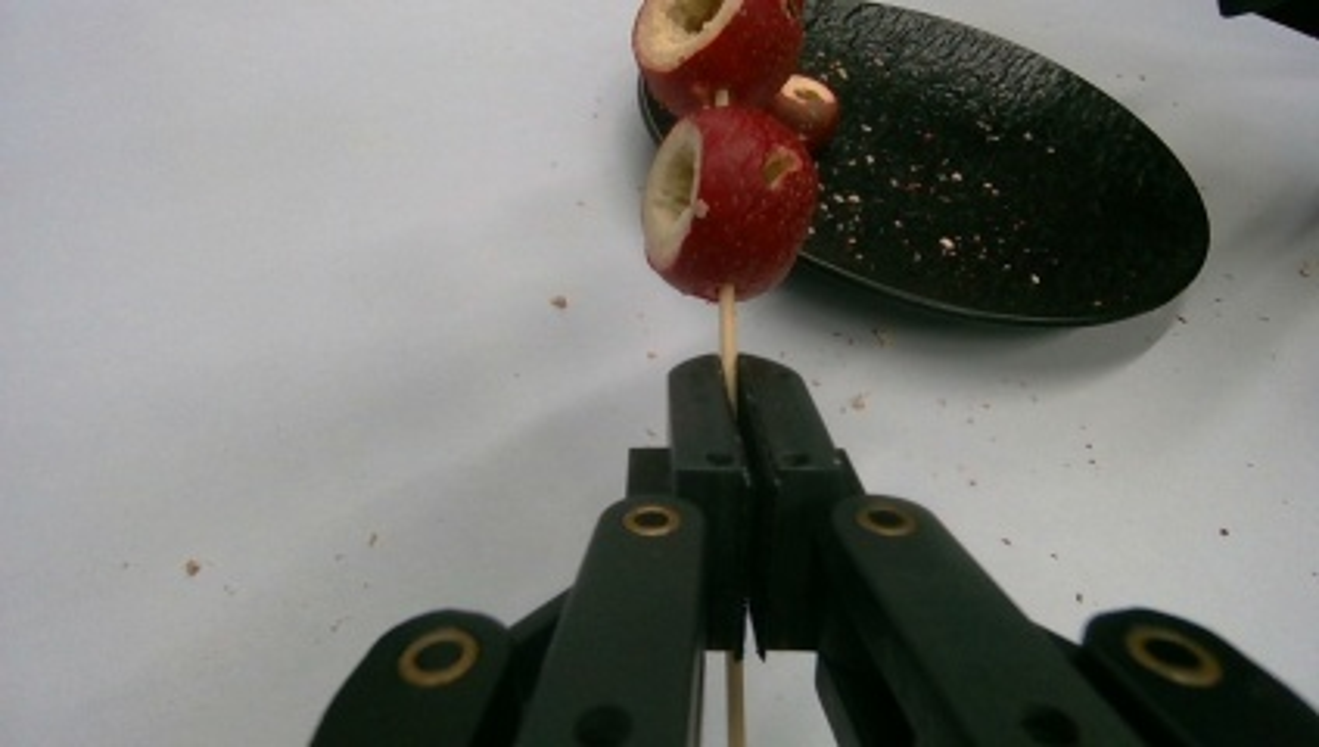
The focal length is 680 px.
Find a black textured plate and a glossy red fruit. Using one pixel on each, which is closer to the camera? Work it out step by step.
Black textured plate: at (1009, 213), depth ≈ 24.4 cm
Glossy red fruit: at (735, 178), depth ≈ 8.4 cm
Depths: 8.4 < 24.4
Closer to the camera: glossy red fruit
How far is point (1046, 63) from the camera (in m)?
0.300
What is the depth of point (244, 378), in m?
0.168
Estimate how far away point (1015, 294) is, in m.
0.200
